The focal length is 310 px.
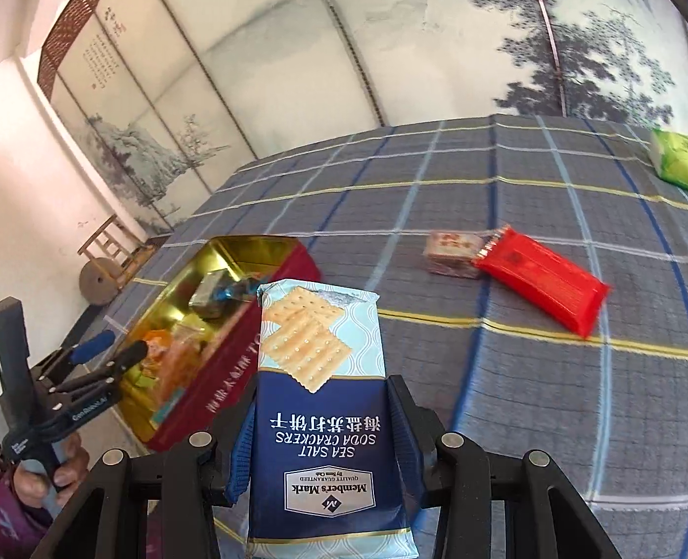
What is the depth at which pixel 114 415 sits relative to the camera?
286 millimetres

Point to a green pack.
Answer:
(685, 167)

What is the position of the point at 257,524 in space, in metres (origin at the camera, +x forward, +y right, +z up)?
(0.067, -0.025, -0.073)

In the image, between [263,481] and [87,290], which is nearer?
[263,481]

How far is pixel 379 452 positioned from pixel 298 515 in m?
0.04

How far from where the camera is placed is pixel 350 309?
0.14 metres

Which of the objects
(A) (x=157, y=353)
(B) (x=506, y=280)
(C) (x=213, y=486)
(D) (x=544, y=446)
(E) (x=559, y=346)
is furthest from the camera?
(A) (x=157, y=353)

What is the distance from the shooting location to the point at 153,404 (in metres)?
0.24

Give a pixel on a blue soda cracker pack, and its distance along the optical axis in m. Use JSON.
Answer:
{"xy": [324, 411], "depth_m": 0.097}

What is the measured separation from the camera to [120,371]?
7.79 inches

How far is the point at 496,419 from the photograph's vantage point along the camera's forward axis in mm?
158

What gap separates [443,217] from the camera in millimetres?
318

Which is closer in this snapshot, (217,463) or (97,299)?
(217,463)

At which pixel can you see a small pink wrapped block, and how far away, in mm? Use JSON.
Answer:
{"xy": [452, 251], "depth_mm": 244}

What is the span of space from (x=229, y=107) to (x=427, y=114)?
2.164 feet

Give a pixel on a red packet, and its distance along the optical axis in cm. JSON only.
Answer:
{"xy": [541, 284], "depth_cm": 19.4}

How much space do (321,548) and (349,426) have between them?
4.4cm

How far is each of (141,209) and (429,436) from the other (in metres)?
2.16

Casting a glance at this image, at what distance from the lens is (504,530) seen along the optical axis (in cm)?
10.6

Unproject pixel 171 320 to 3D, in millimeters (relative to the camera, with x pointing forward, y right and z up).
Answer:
(347, -223, -50)

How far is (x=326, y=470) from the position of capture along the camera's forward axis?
8.3 centimetres
